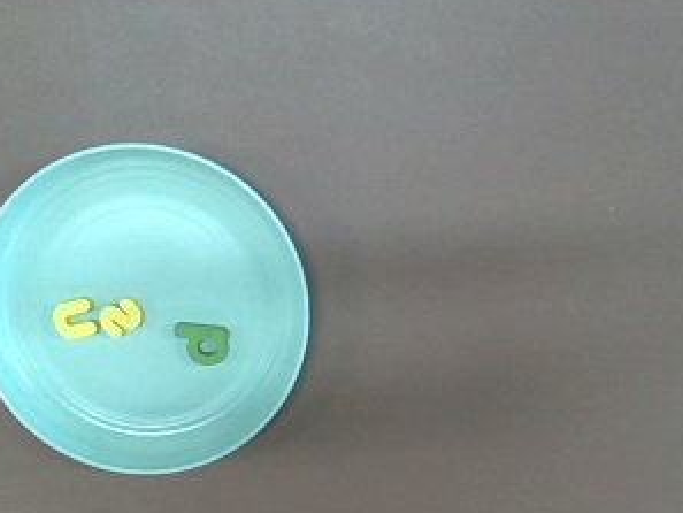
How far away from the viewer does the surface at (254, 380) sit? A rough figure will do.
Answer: 0.54 metres
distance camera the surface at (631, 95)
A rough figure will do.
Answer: 0.53 metres
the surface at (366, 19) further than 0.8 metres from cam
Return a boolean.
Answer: false
